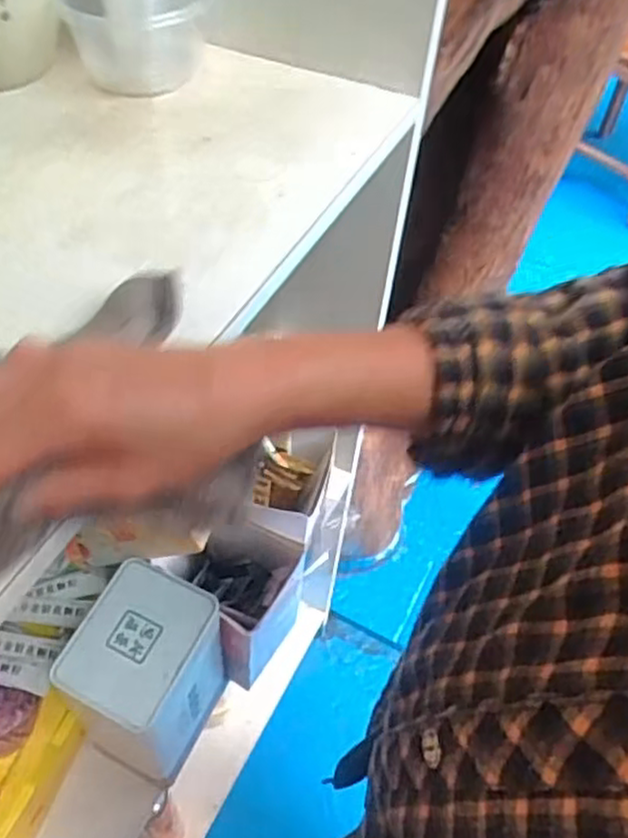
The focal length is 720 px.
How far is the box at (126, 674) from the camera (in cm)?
66.3
